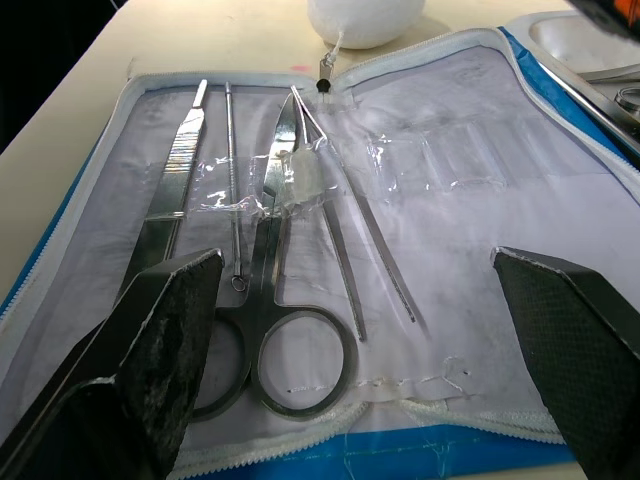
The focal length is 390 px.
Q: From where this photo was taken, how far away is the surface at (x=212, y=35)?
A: About 23.3 centimeters.
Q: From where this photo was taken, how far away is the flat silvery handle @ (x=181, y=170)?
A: About 12.7 centimeters.
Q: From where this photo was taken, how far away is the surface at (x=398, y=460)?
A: About 7.4 centimeters.
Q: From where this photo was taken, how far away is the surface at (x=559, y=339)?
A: About 7.3 centimeters.
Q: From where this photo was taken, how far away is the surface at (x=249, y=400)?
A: About 8.1 centimeters.
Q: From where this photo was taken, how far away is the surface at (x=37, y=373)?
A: About 8.2 centimeters.
